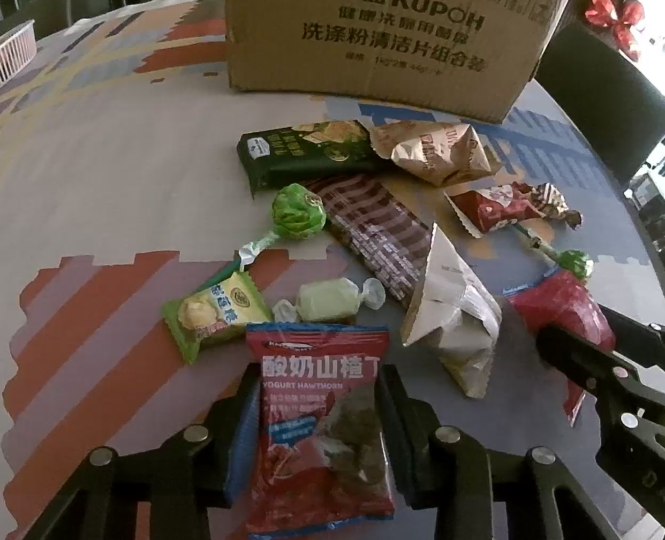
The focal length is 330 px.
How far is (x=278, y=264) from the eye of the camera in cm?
15.2

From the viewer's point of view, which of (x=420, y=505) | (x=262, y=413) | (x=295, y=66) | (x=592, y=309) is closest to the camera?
(x=420, y=505)

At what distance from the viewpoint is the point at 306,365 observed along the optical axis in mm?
112

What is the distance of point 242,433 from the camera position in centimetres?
7.9

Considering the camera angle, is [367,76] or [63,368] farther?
[367,76]

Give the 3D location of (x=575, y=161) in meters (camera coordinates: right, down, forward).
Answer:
(0.249, -0.114, 0.255)

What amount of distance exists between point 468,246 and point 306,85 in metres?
0.164

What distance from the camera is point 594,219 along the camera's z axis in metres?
0.215

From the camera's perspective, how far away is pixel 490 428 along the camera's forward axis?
12.4cm

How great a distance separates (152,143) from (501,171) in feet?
0.814

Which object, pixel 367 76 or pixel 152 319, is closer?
pixel 152 319

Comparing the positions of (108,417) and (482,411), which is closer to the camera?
(108,417)

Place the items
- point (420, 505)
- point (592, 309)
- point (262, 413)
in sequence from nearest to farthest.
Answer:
point (420, 505) → point (262, 413) → point (592, 309)

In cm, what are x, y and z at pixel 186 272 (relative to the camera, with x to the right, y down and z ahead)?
(-6.8, 0.0, 14.4)

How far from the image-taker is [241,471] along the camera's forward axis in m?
0.071

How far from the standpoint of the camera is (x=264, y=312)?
136 mm

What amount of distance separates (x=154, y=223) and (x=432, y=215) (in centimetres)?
15.3

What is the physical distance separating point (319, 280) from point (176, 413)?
86mm

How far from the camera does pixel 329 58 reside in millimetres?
198

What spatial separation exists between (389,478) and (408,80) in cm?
25.0

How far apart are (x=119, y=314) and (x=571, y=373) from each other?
0.666 feet

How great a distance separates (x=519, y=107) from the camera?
287 mm

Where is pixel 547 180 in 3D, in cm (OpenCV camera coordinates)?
(17.9, -7.7, 22.5)
